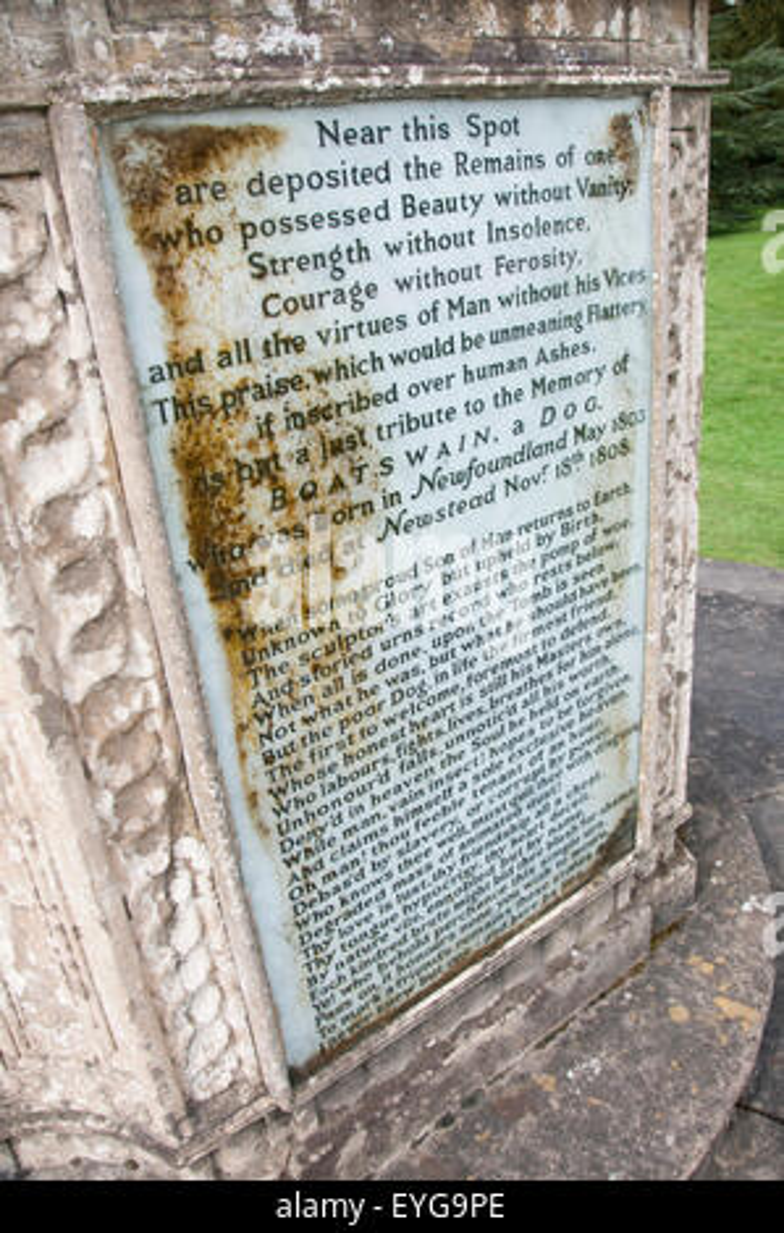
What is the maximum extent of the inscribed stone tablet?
3.5 ft
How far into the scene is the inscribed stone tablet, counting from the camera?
4.6 ft
